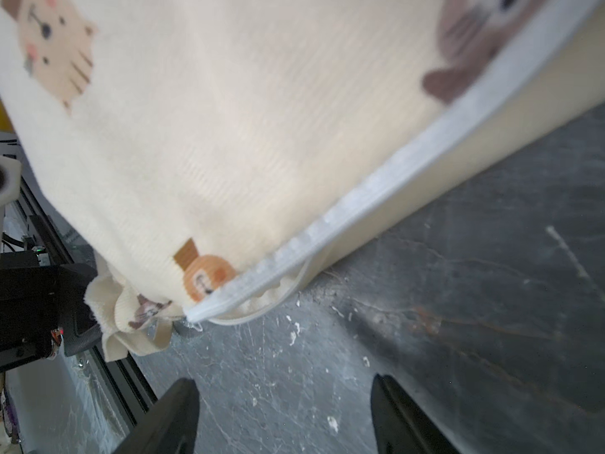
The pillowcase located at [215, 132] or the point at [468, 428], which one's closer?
pillowcase located at [215, 132]
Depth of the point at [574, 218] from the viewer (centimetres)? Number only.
8
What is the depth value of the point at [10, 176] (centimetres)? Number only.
17
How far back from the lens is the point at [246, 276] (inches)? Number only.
4
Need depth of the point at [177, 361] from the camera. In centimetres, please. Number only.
20
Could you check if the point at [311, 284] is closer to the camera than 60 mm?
no
